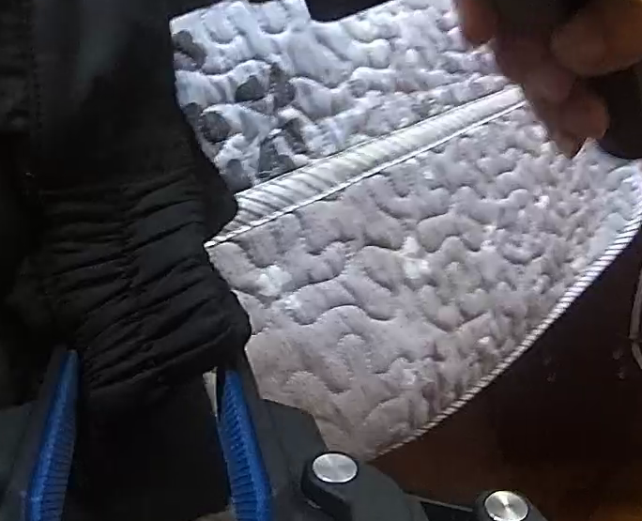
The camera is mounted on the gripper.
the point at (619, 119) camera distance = 16.5 centimeters
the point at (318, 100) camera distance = 27.9 centimeters
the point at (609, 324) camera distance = 84.3 centimeters
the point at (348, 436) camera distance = 25.3 centimeters
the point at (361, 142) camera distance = 29.7 centimeters
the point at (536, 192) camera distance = 41.9 centimeters
